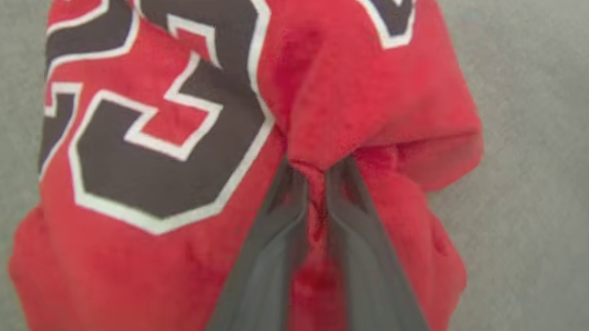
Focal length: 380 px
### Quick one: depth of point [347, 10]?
~86 millimetres

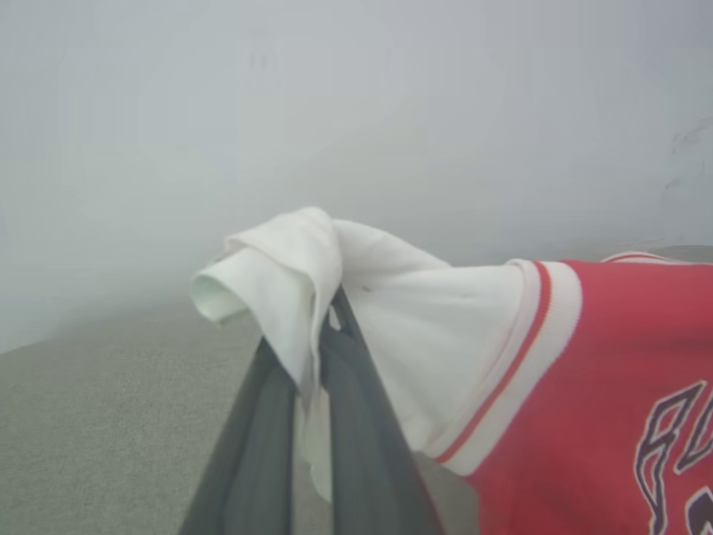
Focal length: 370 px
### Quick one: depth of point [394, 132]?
~500 millimetres

